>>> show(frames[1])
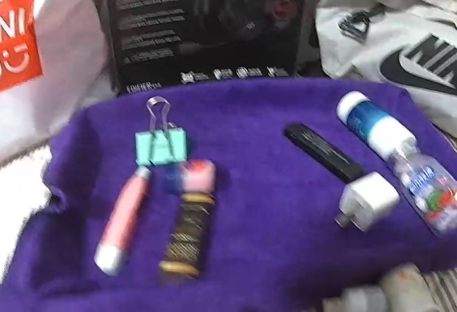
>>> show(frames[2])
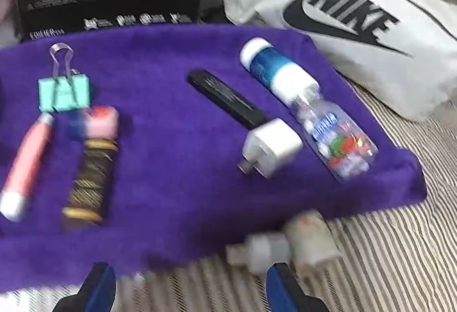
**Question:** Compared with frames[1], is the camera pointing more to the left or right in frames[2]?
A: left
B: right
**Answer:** B

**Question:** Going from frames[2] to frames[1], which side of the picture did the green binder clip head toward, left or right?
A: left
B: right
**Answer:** B

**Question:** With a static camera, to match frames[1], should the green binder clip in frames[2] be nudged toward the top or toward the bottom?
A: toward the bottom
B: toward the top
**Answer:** A

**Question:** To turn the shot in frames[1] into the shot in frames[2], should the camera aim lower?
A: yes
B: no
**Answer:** A

